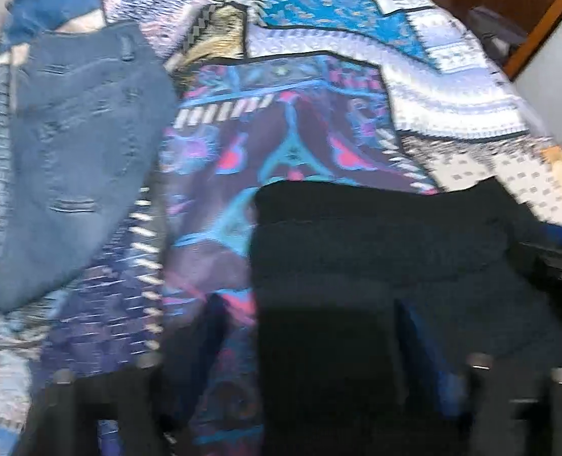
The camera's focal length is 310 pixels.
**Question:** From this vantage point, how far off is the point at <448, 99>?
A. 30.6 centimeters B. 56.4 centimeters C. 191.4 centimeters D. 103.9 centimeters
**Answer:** A

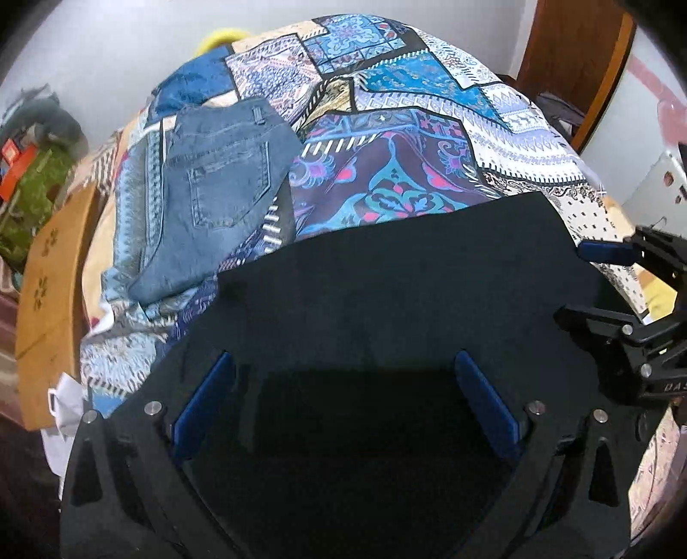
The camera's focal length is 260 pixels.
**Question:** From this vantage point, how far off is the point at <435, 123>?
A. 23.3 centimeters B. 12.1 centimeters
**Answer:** A

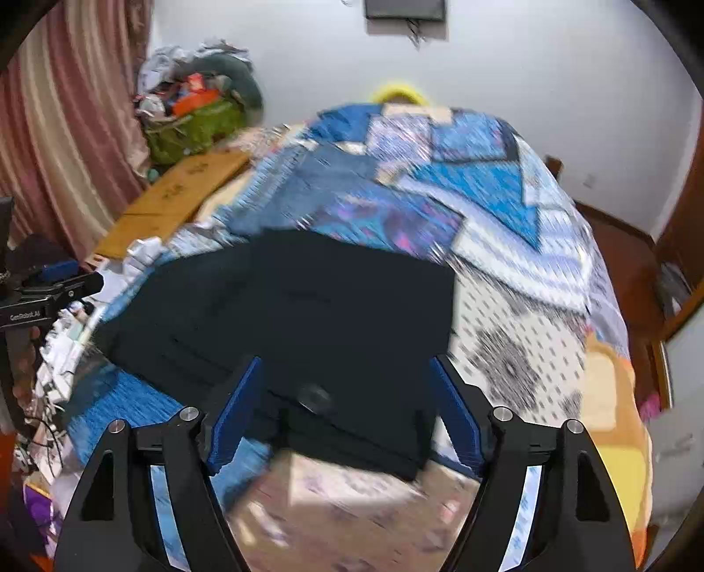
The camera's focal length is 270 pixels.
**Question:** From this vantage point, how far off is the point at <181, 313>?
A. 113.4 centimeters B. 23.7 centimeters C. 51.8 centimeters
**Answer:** B

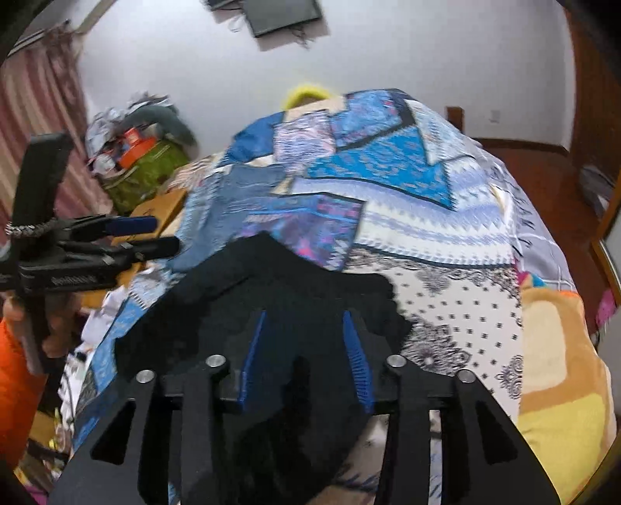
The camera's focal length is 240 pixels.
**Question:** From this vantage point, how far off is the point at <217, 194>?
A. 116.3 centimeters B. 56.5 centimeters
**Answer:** B

